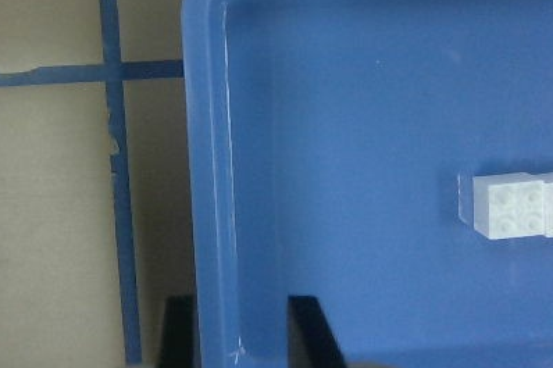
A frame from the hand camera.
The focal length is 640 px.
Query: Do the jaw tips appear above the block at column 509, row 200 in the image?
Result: Nope.
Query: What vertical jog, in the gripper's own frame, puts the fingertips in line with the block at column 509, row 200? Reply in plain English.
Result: In gripper coordinates, the vertical correction needed to align with the block at column 509, row 200 is 2.4 centimetres down.
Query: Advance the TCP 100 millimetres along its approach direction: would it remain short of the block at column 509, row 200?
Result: Yep.
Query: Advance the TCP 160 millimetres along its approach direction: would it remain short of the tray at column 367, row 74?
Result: Yep.
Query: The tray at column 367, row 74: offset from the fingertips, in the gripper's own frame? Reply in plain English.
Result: The hand-frame displacement from the fingertips to the tray at column 367, row 74 is 9.7 centimetres to the right, 5.1 centimetres up and 24.3 centimetres forward.
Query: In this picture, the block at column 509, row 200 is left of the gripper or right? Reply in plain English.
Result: To reach the block at column 509, row 200, the hand has to go right.
